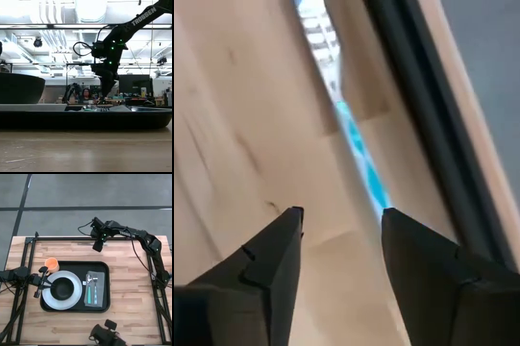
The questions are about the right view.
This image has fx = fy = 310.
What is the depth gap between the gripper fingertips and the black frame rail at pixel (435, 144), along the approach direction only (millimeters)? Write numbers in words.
Sixty-eight millimetres.
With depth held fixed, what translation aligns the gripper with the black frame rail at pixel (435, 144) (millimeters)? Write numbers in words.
Fifty-two millimetres to the right, ten millimetres up.
